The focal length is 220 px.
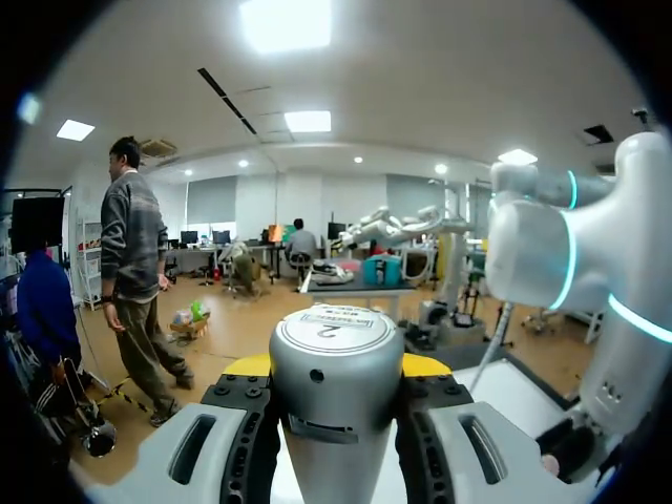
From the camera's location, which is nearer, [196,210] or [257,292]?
[257,292]

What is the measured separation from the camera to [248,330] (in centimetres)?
228.8

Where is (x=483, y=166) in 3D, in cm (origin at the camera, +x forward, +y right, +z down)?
(362.0, 293.4, -194.0)

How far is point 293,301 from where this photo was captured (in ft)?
10.946

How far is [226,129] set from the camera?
8.315 feet

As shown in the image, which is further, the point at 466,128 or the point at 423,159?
the point at 423,159

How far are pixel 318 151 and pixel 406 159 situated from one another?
168.8 cm

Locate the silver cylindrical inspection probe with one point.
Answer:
(336,399)

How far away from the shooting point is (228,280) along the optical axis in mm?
3894

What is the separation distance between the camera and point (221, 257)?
3.705 meters

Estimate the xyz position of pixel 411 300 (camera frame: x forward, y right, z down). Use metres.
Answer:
(3.350, 1.095, 0.640)

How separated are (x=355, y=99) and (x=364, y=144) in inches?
53.99

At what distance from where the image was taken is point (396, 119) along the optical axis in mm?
2524

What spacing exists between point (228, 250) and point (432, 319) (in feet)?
11.441

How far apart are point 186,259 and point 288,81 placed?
443.8 cm

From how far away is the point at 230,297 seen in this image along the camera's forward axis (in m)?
3.352

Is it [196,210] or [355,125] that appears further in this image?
[196,210]

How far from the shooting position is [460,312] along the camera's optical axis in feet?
6.497
